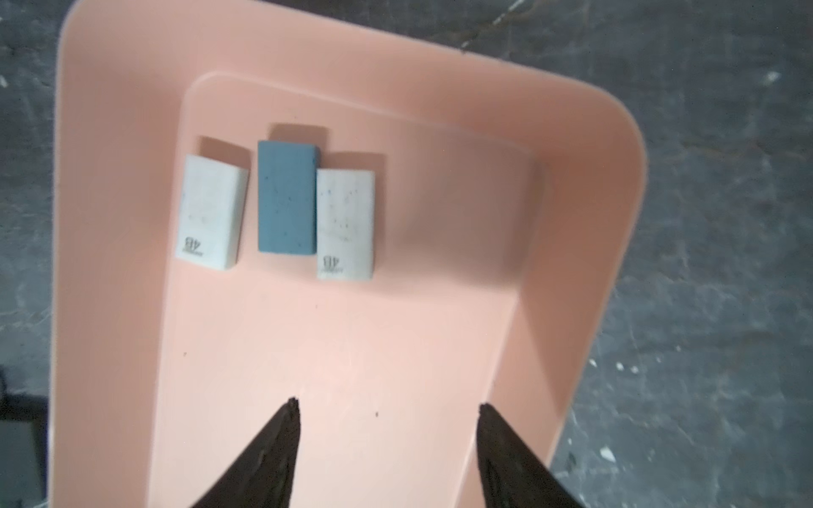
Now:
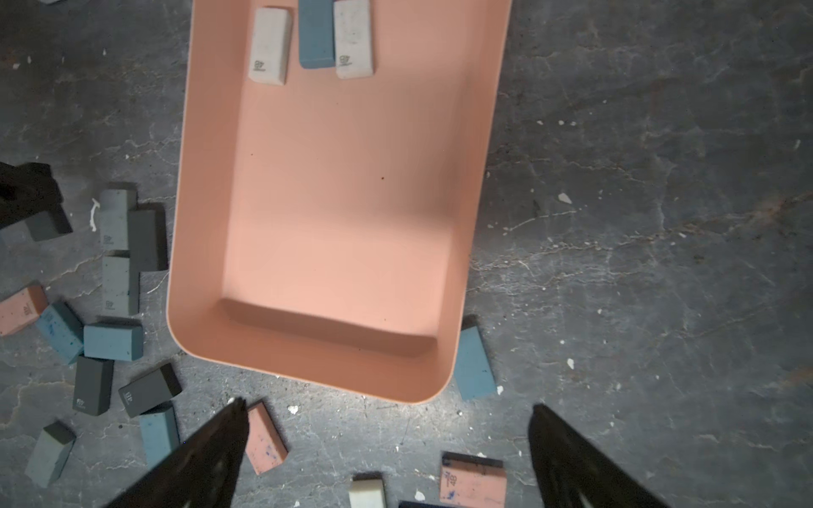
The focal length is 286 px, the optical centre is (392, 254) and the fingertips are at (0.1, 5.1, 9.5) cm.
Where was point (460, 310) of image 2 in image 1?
out of view
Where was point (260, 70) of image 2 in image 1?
[194, 253]
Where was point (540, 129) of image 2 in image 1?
[592, 371]
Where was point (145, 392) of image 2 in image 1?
out of view
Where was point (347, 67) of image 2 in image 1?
[334, 273]
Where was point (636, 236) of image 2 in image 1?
[682, 503]
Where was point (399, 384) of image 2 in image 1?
out of view
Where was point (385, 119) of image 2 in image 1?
[386, 339]
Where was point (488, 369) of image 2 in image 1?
out of view
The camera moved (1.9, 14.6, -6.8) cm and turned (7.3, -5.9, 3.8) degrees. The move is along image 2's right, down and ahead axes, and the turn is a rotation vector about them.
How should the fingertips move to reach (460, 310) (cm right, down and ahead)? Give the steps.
Same point in image 1: out of view, so can't triangulate
Estimated depth ≈ 16.4 cm
Right of the camera ≈ 3.9 cm
Down from the camera ≈ 3.0 cm
Offset = (right, down, depth) - fingertips = (3.9, 3.0, 16.4) - (0.1, 5.1, 9.5) = (3.8, -2.1, 6.9) cm
Between the fingers? no
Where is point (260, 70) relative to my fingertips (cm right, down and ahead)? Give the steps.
Same point in image 1: (194, 253)
Lens distortion: small
Corrected for the turn = (194, 253) rotated by (-7.3, 5.9, -3.8) degrees = (235, 300)
Shift in y = 300 - 70 = 230 px
Pixels from centre = 300 - 254 = 46 px
Depth = (focal length · move down - pixels from centre · move ahead) / shift = (286 · 14.6 - 46 · (-6.8)) / 230 = (4175.6 - (-312.8)) / 230 = 4488.4 / 230 = 19.5 cm
Right of the camera ≈ -9.0 cm
Down from the camera ≈ -11.7 cm
Offset = (right, down, depth) - fingertips = (-9.0, -11.7, 19.5) - (0.1, 5.1, 9.5) = (-9.1, -16.8, 10.0) cm
Between the fingers? no
